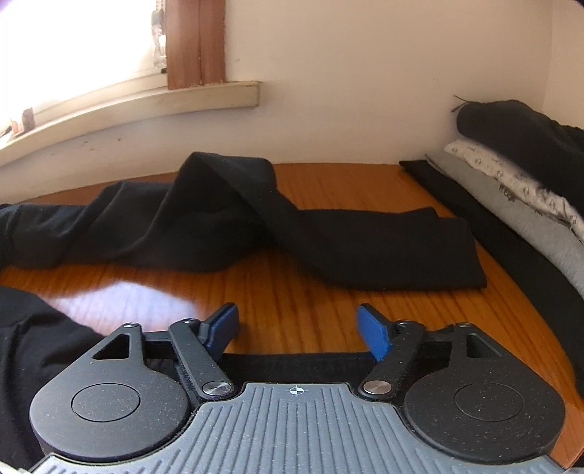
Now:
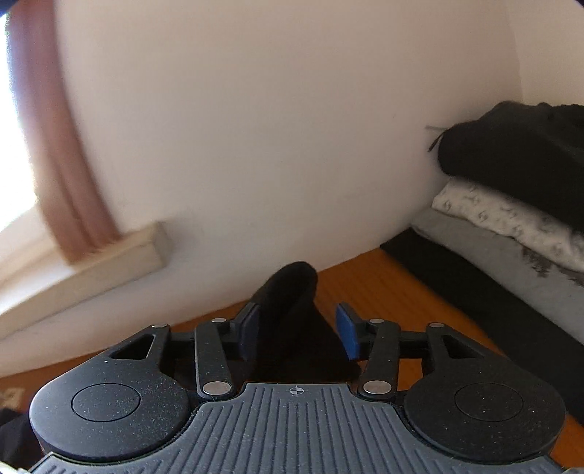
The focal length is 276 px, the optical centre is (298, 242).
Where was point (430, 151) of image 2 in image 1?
[452, 112]
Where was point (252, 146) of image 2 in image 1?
[339, 58]
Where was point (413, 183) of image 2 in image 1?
[434, 127]
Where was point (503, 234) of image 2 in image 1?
[489, 175]
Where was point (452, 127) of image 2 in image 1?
[471, 102]
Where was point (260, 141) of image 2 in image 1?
[345, 57]
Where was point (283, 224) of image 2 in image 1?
[340, 115]
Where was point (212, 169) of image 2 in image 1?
[309, 62]
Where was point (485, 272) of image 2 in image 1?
[470, 194]
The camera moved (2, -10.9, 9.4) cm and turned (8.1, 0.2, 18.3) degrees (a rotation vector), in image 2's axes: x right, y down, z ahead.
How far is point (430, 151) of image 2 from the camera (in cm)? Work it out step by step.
In image 1: (452, 112)
Lens distortion: too large to triangulate
Depth by eye ~ 25.9 cm
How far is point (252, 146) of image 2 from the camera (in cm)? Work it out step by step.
In image 1: (339, 58)
Lens distortion: too large to triangulate
Depth by eye ~ 21.3 cm
